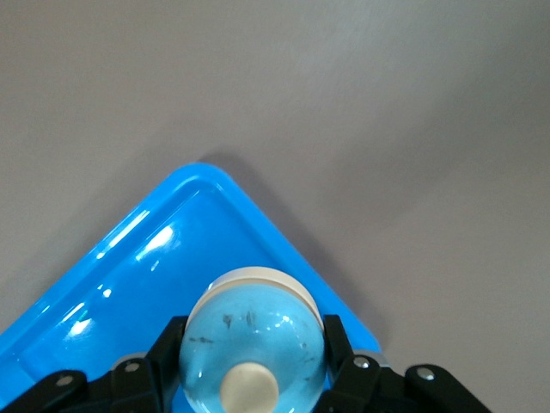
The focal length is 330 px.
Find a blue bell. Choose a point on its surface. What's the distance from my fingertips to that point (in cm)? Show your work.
Where the fingertips would meet: pixel (254, 329), depth ~ 16.4 cm
Blue bell: pixel (251, 345), depth ~ 11.6 cm
Ahead = object depth - fingertip depth = 11.6 - 16.4 = -4.8 cm
Right of the fingertips ~ 0.2 cm
Down from the fingertips ~ -1.1 cm
Total distance = sqrt(ahead**2 + right**2 + down**2) = sqrt((-4.8)**2 + 0.2**2 + (-1.1)**2) = 4.9 cm
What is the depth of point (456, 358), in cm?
33.6
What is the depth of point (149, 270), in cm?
32.5
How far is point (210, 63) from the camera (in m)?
0.301
